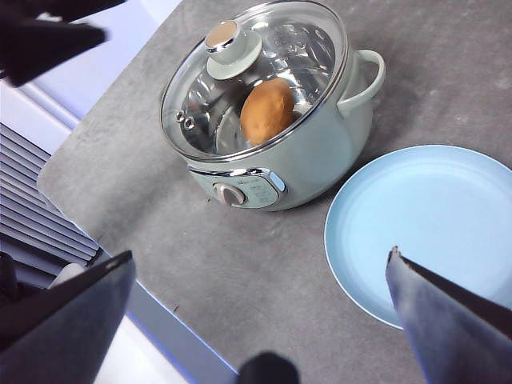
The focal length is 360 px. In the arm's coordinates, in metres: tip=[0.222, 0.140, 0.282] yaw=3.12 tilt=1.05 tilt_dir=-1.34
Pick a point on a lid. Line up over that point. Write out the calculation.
Lid: at (292, 42)
Where the gripper would land: (371, 378)
Error right in the picture: about -0.019 m
Error up in the picture: about 0.365 m
Picture right, in the arm's axes = (cos(yaw), sin(yaw)) = (cos(3.12), sin(3.12)) = (-1.000, 0.022)
Picture up, in the arm's axes = (-sin(yaw), cos(yaw)) = (-0.022, -1.000)
Move = error right * picture right + error up * picture up = -0.019 * (-1.000, 0.022) + 0.365 * (-0.022, -1.000) = (0.011, -0.365) m
New position = tip + move = (0.222, 0.140) + (0.011, -0.365) = (0.233, -0.225) m
Distance to move = sqrt(0.011^2 + (-0.365)^2) = 0.365 m
Lined up already (within 0.02 m)? 0.365 >= 0.02, so no
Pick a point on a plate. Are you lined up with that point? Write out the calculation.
Plate: at (436, 202)
Where the gripper would land: (371, 378)
Error right in the picture: about 0.098 m
Error up in the picture: about 0.162 m
Picture right, in the arm's axes = (cos(yaw), sin(yaw)) = (cos(3.12), sin(3.12)) = (-1.000, 0.022)
Picture up, in the arm's axes = (-sin(yaw), cos(yaw)) = (-0.022, -1.000)
Move = error right * picture right + error up * picture up = 0.098 * (-1.000, 0.022) + 0.162 * (-0.022, -1.000) = (-0.102, -0.160) m
New position = tip + move = (0.222, 0.140) + (-0.102, -0.160) = (0.120, -0.020) m
Distance to move = sqrt((-0.102)^2 + (-0.160)^2) = 0.190 m
Lined up (within 0.02 m)? 0.190 >= 0.02, so no
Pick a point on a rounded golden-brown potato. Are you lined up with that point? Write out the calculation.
Rounded golden-brown potato: at (266, 116)
Where the gripper would land: (371, 378)
Error right in the picture: about -0.063 m
Error up in the picture: about 0.268 m
Picture right, in the arm's axes = (cos(yaw), sin(yaw)) = (cos(3.12), sin(3.12)) = (-1.000, 0.022)
Picture up, in the arm's axes = (-sin(yaw), cos(yaw)) = (-0.022, -1.000)
Move = error right * picture right + error up * picture up = -0.063 * (-1.000, 0.022) + 0.268 * (-0.022, -1.000) = (0.057, -0.269) m
New position = tip + move = (0.222, 0.140) + (0.057, -0.269) = (0.279, -0.129) m
Distance to move = sqrt(0.057^2 + (-0.269)^2) = 0.275 m
Lined up (within 0.02 m)? 0.275 >= 0.02, so no
